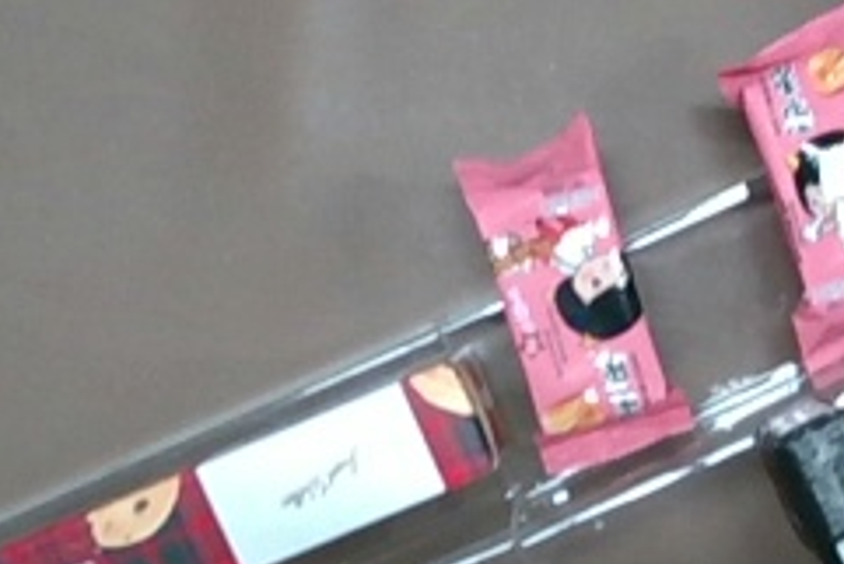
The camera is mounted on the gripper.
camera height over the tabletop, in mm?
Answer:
560 mm.
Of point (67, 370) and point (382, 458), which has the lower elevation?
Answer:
Point (67, 370).
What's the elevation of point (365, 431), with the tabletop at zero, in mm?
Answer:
111 mm.
